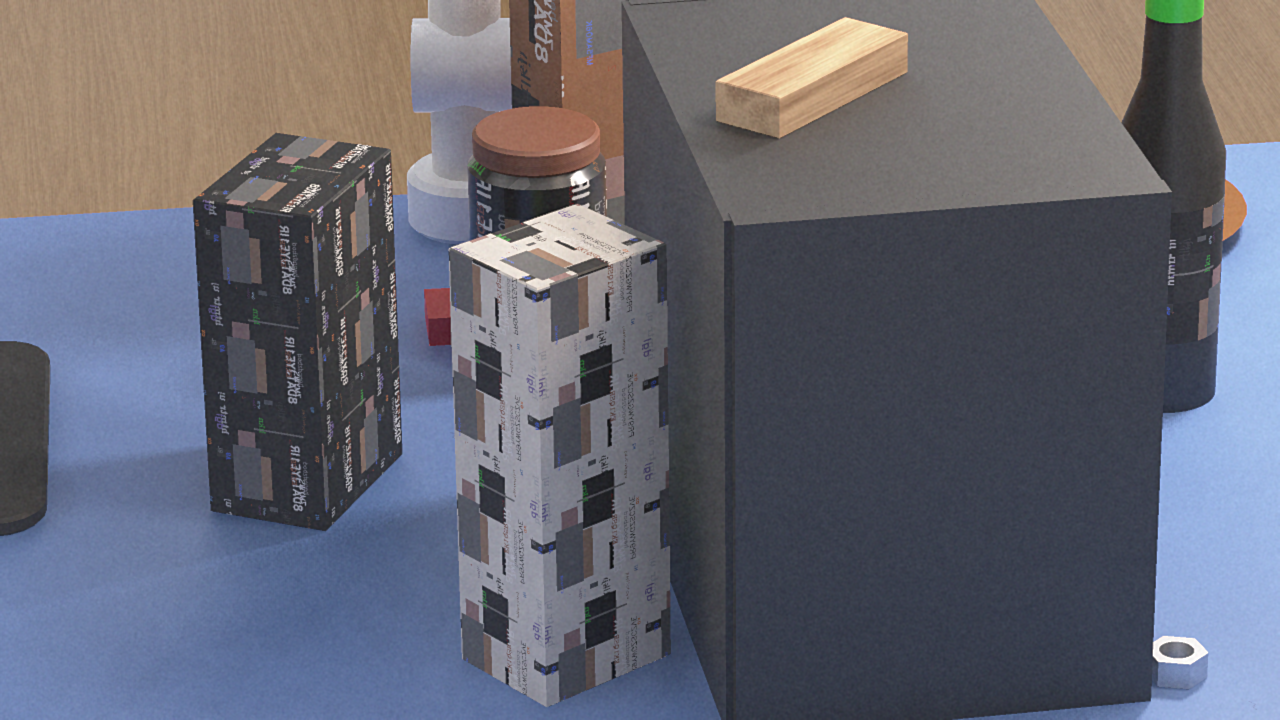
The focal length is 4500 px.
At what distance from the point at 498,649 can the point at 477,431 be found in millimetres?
110

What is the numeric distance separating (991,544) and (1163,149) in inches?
13.77

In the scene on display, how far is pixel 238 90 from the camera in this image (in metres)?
4.869

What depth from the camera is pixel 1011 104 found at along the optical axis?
2087mm

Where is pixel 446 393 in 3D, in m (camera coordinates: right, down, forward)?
(-0.104, 0.018, 2.411)

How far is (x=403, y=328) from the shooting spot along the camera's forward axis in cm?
248.8

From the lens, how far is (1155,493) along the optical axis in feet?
6.731

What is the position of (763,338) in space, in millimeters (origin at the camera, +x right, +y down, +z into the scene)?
(54, -9, 1986)

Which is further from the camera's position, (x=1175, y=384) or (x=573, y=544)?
(x=1175, y=384)

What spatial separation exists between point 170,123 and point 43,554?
257.0 cm

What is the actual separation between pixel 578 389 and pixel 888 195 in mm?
171

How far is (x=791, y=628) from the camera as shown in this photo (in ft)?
6.725

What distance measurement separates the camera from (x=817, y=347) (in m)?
1.992

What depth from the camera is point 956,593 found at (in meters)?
2.056

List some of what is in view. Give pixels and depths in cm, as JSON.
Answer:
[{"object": "block", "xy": [811, 77], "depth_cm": 206.5}]

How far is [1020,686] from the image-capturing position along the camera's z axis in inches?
81.99

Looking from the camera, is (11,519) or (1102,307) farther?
(11,519)

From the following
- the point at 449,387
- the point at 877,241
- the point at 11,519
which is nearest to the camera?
the point at 877,241
